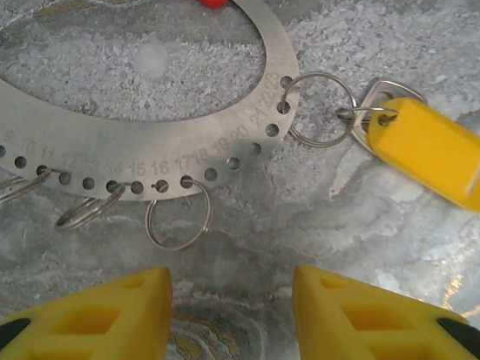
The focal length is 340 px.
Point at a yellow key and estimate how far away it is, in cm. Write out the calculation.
Location: (436, 153)
Opposite edges: (423, 185), (459, 123)
Apparent size = √((459 − 423)² + (185 − 123)²) = 72 px
True size ≈ 2.2 cm
Depth = focal length × true size / apparent size = 340 × 2.2 / 72 = 10.4 cm
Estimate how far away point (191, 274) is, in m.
0.11
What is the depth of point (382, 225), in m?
0.11
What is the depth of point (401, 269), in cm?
10.8
